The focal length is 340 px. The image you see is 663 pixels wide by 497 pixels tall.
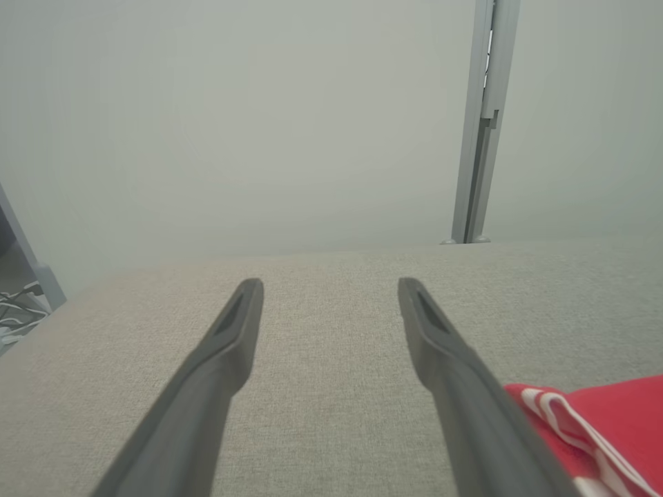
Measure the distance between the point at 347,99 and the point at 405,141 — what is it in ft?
0.433

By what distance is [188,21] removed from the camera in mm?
539

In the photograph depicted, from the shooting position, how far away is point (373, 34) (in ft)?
1.803

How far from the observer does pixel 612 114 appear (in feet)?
1.981

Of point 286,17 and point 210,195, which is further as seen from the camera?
point 210,195

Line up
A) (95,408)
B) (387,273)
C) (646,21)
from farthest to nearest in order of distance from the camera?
(646,21)
(387,273)
(95,408)

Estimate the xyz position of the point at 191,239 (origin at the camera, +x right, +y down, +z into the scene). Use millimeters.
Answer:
(-302, -19, 735)

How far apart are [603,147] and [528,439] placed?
79.1 centimetres

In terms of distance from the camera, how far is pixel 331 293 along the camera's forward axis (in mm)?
350

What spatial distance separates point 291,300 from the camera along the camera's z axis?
345 millimetres

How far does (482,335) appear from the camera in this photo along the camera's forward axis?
0.273m

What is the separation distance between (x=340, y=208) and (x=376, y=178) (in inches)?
3.80

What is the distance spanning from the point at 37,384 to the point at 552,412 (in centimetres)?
37.3

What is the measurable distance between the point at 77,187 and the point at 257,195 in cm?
36.6

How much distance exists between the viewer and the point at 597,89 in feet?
1.918

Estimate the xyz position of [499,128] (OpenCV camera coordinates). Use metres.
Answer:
(0.315, -0.225, 0.626)

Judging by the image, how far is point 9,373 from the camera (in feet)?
0.983

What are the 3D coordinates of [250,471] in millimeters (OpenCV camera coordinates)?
(-47, 130, 199)

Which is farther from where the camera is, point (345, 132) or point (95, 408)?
point (345, 132)

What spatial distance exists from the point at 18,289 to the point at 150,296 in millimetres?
1240

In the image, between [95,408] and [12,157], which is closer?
[95,408]

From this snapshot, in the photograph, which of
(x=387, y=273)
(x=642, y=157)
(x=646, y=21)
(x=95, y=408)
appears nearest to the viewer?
(x=95, y=408)

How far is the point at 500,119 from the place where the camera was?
61.8 cm
